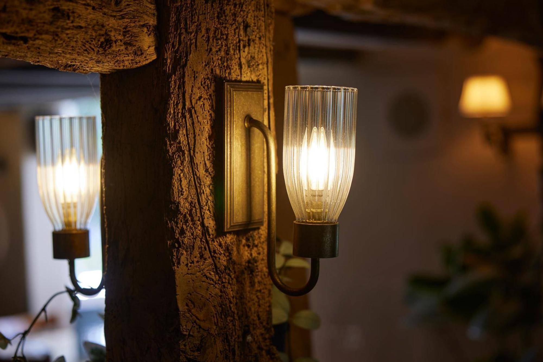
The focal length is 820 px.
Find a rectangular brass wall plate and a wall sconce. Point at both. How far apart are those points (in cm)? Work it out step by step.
Rectangular brass wall plate: pixel (243, 157), depth ≈ 103.3 cm
Wall sconce: pixel (300, 167), depth ≈ 99.2 cm
Gap in the image plane ≈ 7.3 cm
Depth gap = 103.3 - 99.2 = 4.1 cm
Total distance = √(gap in the image plane² + depth gap²) = √(7.3² + 4.1²) = 8.4 cm
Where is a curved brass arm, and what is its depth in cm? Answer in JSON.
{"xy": [272, 217], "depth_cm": 102.0}
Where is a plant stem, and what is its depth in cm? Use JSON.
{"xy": [32, 324], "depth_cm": 112.8}
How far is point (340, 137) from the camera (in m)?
0.99
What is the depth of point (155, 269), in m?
0.99
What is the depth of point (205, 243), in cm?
100.7
